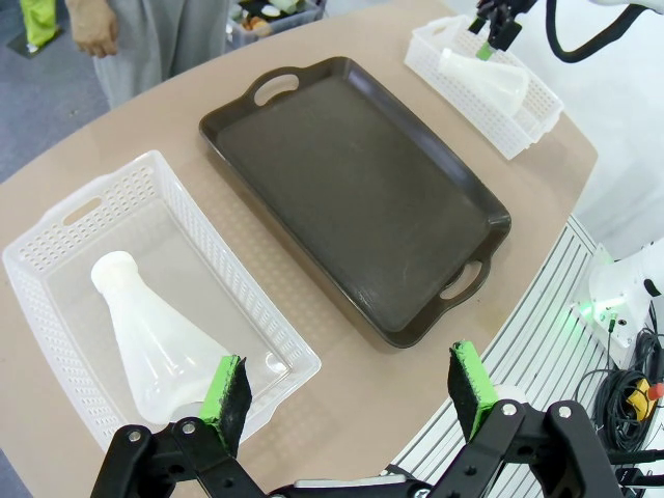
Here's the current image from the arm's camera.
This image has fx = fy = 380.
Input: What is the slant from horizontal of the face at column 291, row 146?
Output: approx. 1°
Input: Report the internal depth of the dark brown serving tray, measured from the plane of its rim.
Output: approx. 0.9 inches
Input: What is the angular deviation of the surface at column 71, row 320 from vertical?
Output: approx. 87°
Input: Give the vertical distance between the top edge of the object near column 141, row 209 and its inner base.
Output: approx. 3.0 inches
